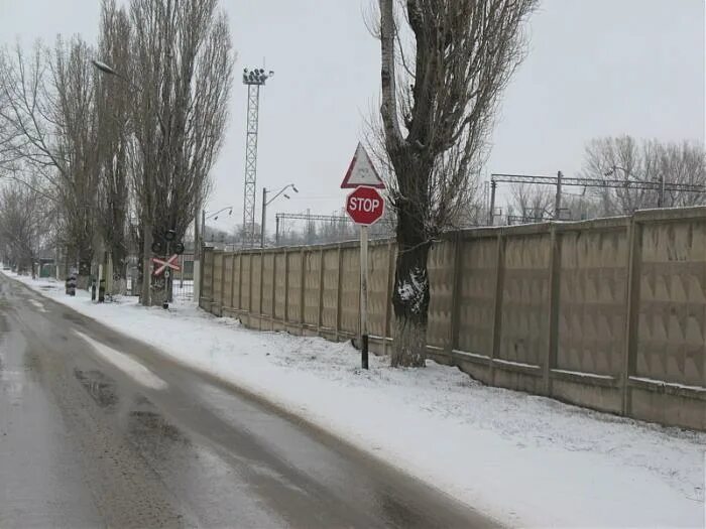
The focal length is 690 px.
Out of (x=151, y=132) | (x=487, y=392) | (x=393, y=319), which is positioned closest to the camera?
(x=487, y=392)

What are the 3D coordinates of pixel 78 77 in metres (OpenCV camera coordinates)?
(-14.41, -9.84, 36.25)

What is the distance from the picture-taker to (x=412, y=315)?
1074 centimetres

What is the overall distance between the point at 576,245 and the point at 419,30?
4.05 m

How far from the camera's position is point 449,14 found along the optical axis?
981 cm

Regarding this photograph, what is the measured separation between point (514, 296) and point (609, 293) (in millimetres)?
1807

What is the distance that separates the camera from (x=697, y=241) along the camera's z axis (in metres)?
7.00

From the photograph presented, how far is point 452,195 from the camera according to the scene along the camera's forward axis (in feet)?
34.3

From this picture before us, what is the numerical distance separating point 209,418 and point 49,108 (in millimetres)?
34626

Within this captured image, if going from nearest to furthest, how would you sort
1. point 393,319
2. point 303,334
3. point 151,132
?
point 393,319 → point 303,334 → point 151,132

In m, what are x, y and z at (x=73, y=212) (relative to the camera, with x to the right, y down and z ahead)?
(-16.36, -3.07, 40.41)

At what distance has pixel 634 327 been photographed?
7.59m

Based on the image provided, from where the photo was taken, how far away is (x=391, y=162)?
419 inches

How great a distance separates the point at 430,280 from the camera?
11914 millimetres

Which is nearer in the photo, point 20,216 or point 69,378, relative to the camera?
point 69,378

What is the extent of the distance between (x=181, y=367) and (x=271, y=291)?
7.91 metres

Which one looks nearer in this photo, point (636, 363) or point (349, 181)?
point (636, 363)

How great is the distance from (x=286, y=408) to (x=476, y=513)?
13.0 ft

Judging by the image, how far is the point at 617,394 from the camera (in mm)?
7789

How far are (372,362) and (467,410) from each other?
4056 mm

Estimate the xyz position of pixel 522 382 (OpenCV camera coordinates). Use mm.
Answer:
(2318, 1610, 9430)

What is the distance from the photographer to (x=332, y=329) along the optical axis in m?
15.6

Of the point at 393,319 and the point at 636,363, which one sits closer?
the point at 636,363
